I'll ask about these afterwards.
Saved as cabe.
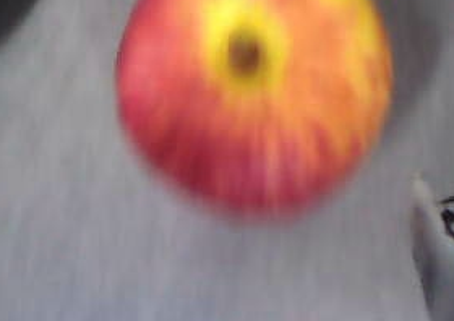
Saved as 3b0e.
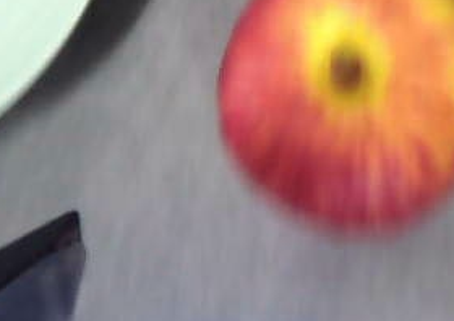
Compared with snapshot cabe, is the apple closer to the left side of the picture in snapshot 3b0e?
no
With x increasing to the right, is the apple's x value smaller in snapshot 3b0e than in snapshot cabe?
no
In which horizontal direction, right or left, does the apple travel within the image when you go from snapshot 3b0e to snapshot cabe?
left
